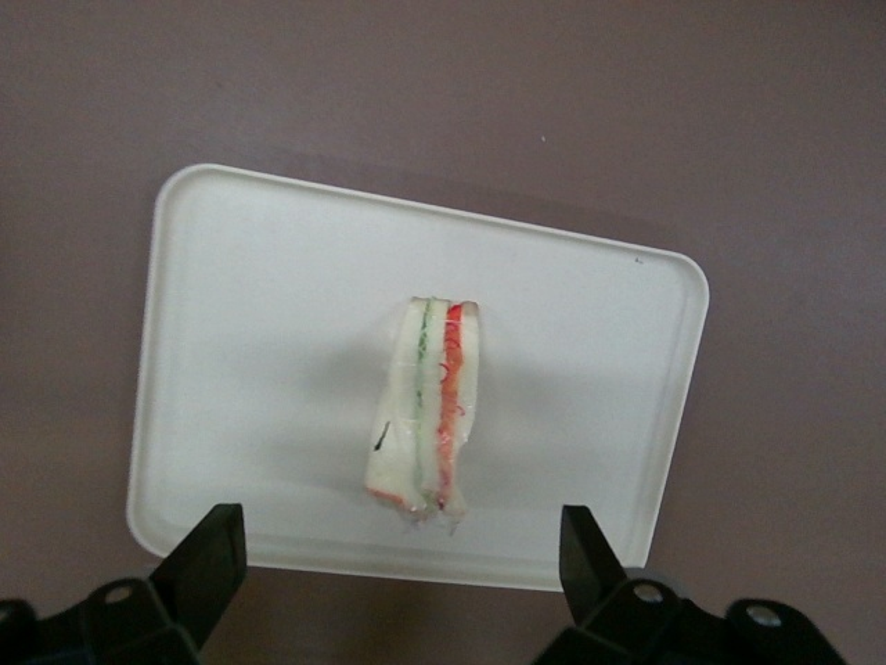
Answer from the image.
Question: how wide the tray at (281, 283) is in cm?
Answer: Around 27cm.

Question: Tell me how long the tray at (281, 283) is, end to end. (in cm)
Answer: Around 38cm.

Question: Looking at this photo, what's the depth of the tray at (281, 283) in cm?
Answer: Around 35cm.

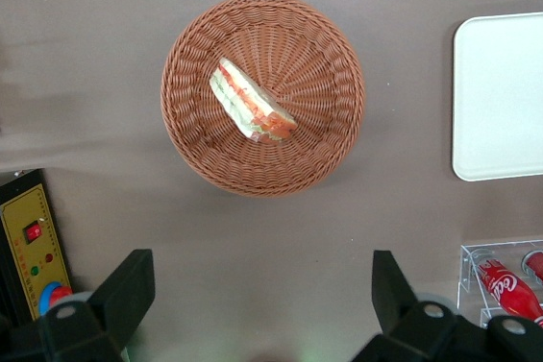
Question: how wide the round reddish-brown wicker basket at (289, 49) is in cm?
Answer: Around 29cm.

Question: Looking at this photo, what's the depth of the round reddish-brown wicker basket at (289, 49) in cm?
Answer: Around 57cm.

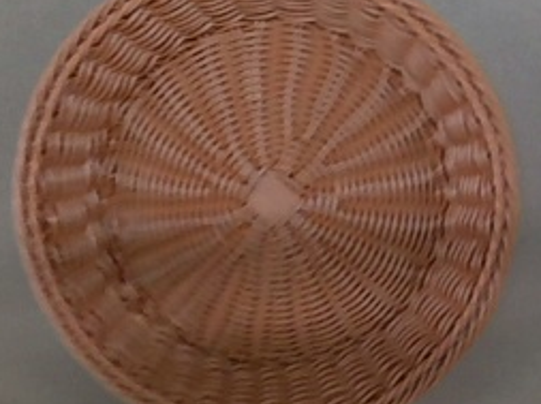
Question: how wide the basket at (268, 189) is in cm?
Answer: Around 29cm.

Question: Looking at this photo, what's the depth of the basket at (268, 189) in cm?
Answer: Around 53cm.

